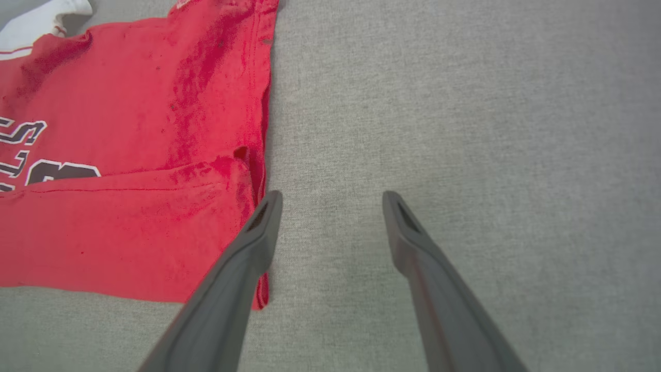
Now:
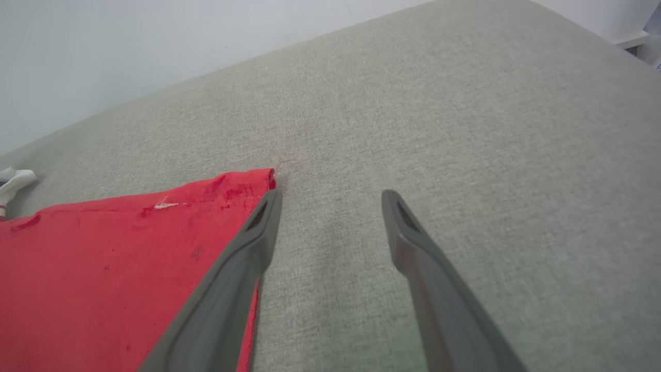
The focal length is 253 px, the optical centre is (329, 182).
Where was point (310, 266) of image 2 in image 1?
[334, 161]
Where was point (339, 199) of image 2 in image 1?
[365, 106]
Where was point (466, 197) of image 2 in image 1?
[480, 121]
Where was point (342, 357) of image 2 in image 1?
[352, 229]
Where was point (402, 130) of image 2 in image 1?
[438, 43]
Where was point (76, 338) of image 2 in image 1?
[133, 196]
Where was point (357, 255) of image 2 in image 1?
[375, 158]
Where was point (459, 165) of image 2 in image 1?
[484, 90]
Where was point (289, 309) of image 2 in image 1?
[314, 191]
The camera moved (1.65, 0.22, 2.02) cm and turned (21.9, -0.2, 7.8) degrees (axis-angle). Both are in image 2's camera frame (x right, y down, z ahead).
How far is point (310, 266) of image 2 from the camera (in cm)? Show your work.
In image 1: (334, 161)
Lens distortion: small
With the camera's turn undone = (334, 161) rotated by (-21.9, 0.2, -7.8) degrees = (339, 259)
Shift in x = 339 - 310 = 29 px
Pixels from centre = 339 - 329 = 10 px
Depth = (focal length * move right - pixels from centre * move ahead) / shift = (253 * 1.65 - 10 * 2.02) / 29 = (417.45 - 20.2) / 29 = 397.25 / 29 = 13.7 cm
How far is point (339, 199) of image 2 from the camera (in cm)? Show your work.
In image 1: (365, 106)
Lens distortion: small
With the camera's turn undone = (365, 106) rotated by (-21.9, 0.2, -7.8) degrees = (361, 201)
Shift in x = 361 - 339 = 22 px
Pixels from centre = 361 - 329 = 32 px
Depth = (focal length * move right - pixels from centre * move ahead) / shift = (253 * 1.65 - 32 * 2.02) / 22 = (417.45 - 64.64) / 22 = 352.81 / 22 = 16.0 cm
